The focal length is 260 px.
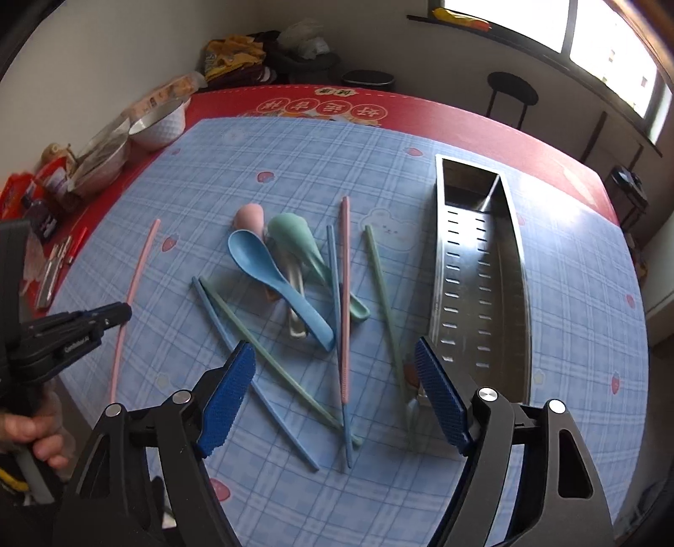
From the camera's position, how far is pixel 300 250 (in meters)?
0.245

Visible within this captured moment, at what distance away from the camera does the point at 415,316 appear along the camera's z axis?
225 millimetres

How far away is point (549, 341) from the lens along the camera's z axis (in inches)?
7.72

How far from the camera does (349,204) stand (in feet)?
0.947

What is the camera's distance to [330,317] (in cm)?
22.9

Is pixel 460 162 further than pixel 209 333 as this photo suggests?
Yes

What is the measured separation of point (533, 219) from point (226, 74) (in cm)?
97.5

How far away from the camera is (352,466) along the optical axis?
0.166 m

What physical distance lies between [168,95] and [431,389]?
38.23 inches

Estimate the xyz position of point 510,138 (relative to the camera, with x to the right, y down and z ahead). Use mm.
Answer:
(369, -293, 385)

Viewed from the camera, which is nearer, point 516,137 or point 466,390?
point 466,390

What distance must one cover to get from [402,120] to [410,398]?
1.473ft

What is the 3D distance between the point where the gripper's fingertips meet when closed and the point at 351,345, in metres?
0.090

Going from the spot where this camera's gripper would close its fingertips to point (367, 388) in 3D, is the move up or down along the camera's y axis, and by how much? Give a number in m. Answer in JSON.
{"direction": "down", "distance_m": 0.052}

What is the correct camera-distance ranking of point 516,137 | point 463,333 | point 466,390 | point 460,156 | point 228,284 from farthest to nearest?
point 516,137, point 460,156, point 228,284, point 463,333, point 466,390

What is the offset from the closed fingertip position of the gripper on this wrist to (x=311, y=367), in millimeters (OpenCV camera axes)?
(-19, 37, 80)

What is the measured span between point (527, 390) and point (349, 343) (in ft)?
0.501

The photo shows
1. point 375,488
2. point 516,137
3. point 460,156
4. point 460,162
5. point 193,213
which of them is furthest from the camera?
point 516,137

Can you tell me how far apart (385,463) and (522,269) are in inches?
8.18

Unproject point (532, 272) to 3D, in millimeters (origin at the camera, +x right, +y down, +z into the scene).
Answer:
(232, -8, 236)

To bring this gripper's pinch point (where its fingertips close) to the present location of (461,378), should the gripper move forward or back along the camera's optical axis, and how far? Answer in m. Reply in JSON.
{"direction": "back", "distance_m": 0.050}

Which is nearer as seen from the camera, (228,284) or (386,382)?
(386,382)

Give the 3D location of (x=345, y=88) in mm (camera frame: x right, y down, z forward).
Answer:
(31, -460, 501)

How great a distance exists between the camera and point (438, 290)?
19.2 cm

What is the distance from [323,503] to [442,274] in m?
0.212

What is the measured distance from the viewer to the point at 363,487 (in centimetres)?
15.5

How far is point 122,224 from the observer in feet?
1.059
